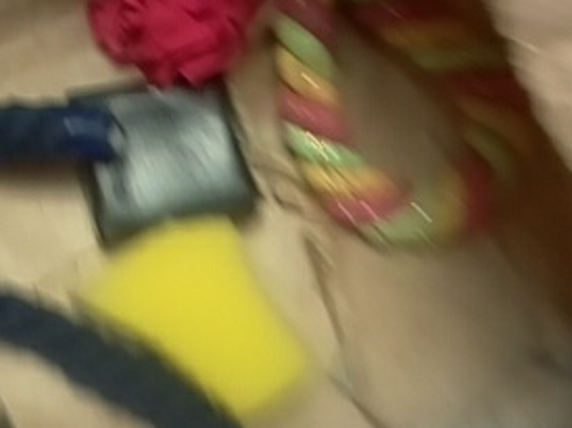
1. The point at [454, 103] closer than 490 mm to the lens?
yes
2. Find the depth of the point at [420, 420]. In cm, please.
It's roughly 21.0 cm from the lens.
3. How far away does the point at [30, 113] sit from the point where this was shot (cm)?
That's 18.0 cm.
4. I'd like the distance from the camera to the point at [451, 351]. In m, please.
It's roughly 0.217 m from the lens.
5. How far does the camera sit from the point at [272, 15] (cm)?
Close to 20.3 cm.
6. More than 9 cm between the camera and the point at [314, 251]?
yes
